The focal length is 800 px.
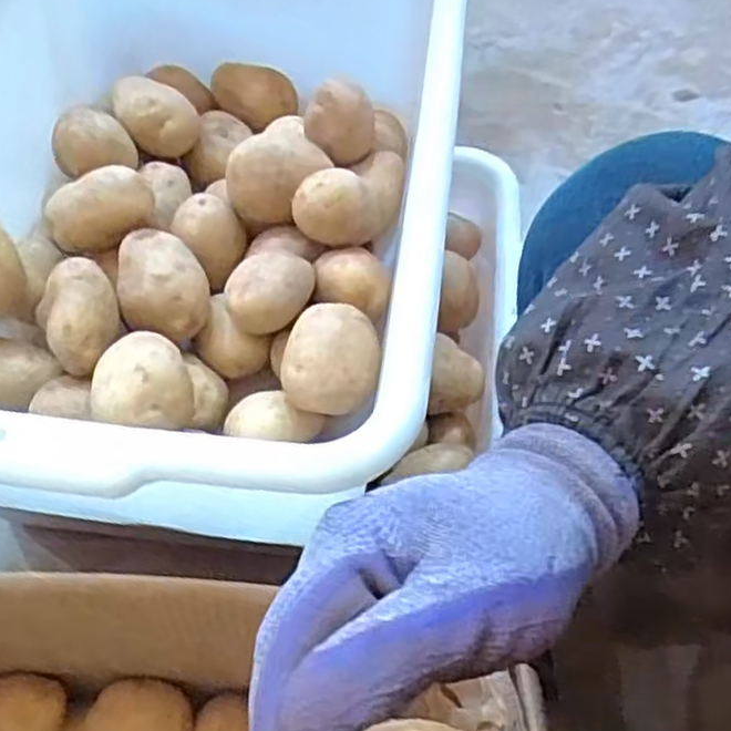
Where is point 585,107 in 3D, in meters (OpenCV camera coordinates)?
(0.297, -0.352, 1.120)

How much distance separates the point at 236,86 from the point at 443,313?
0.273 m

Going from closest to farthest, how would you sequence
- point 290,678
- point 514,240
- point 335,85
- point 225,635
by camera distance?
point 290,678 < point 225,635 < point 335,85 < point 514,240

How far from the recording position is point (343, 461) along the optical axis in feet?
1.150

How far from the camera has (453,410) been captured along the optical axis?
0.645 meters

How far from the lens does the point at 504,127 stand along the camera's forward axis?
110.7 cm

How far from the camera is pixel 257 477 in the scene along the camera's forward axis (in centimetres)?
33.9

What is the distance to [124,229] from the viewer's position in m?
0.576

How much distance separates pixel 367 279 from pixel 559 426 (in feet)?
1.034

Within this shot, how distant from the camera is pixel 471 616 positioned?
0.204m

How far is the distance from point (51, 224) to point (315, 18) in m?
0.336

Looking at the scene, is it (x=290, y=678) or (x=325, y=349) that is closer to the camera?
(x=290, y=678)

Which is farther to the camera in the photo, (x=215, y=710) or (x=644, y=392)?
(x=215, y=710)

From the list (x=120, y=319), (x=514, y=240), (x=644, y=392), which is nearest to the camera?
(x=644, y=392)

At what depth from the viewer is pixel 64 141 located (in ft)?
2.018

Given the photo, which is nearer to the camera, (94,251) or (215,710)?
(215,710)

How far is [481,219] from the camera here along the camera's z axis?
0.782m

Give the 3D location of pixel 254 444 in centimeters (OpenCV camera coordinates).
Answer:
(-5.0, 3.5, 35.0)

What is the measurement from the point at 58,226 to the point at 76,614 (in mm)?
302

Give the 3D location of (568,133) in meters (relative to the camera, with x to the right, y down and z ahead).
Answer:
(0.268, -0.310, 1.092)

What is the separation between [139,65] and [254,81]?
0.606 ft

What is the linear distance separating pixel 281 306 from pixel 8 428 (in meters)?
0.228

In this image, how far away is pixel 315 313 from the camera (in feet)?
1.682
